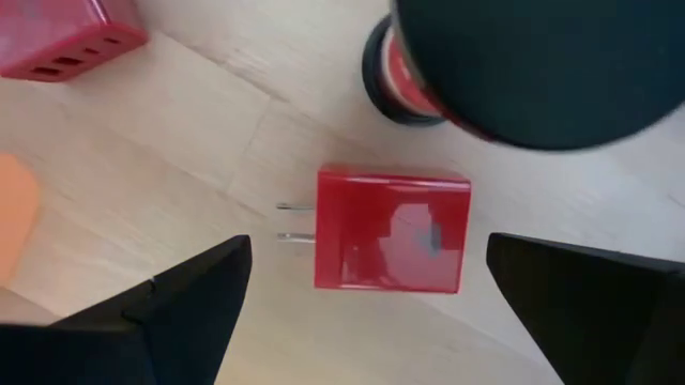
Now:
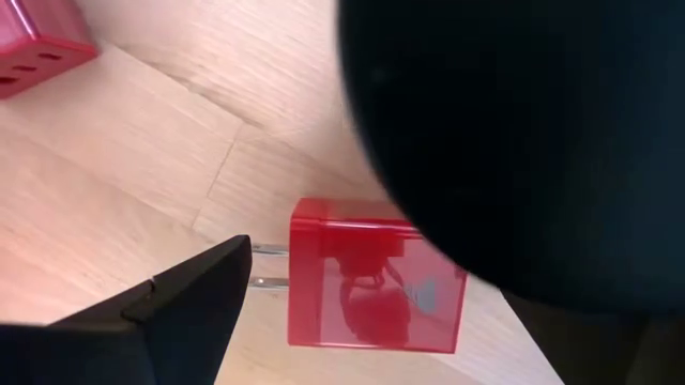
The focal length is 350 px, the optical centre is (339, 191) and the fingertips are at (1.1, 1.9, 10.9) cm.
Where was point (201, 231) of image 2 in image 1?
[235, 196]
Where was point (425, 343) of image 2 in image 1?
[432, 283]
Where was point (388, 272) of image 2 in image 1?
[398, 221]
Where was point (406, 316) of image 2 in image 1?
[413, 259]
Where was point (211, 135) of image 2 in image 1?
[243, 110]
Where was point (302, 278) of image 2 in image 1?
[327, 229]
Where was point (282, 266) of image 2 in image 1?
[309, 220]
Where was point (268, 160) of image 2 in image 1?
[293, 132]
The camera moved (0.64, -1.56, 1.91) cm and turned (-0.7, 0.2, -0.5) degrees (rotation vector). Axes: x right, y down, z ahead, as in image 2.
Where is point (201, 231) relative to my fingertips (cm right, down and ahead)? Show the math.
Match in image 1: (235, 196)
Lens distortion: small
Without the rotation = (235, 196) rotated by (0.7, -0.2, 0.5) degrees = (234, 191)
Shift in y = 191 - 231 = -40 px
Pixels from centre = 191 - 191 = 0 px
Depth = (focal length * move down - pixels from centre * move ahead) / shift = (350 * (-1.56) - 0 * 1.91) / (-40) = (-546 - 0) / (-40) = -546 / (-40) = 13.7 cm
Right of the camera = (x - centre x) * depth / focal length = (201 - 339) * 13.7 / 350 = -5.4 cm
Down from the camera = (y - centre y) * depth / focal length = (231 - 191) * 13.7 / 350 = 1.6 cm
Offset = (right, down, depth) - fingertips = (-5.4, 1.6, 13.7) - (1.1, 1.9, 10.9) = (-6.5, -0.3, 2.8) cm
If I closed now, would that point be between the fingertips? no
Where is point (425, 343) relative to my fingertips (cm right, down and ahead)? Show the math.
Match in image 1: (432, 283)
Lens distortion: small
Without the rotation = (432, 283) rotated by (0.7, -0.2, 0.5) degrees = (430, 279)
Shift in y = 279 - 343 = -64 px
Pixels from centre = 279 - 191 = 88 px
Depth = (focal length * move down - pixels from centre * move ahead) / shift = (350 * (-1.56) - 88 * 1.91) / (-64) = (-546 - 168.08) / (-64) = -714.08 / (-64) = 11.2 cm
Right of the camera = (x - centre x) * depth / focal length = (425 - 339) * 11.2 / 350 = 2.8 cm
Down from the camera = (y - centre y) * depth / focal length = (343 - 191) * 11.2 / 350 = 4.9 cm
Offset = (right, down, depth) - fingertips = (2.8, 4.9, 11.2) - (1.1, 1.9, 10.9) = (1.7, 3.0, 0.3) cm
If I closed now, would that point be between the fingertips? no
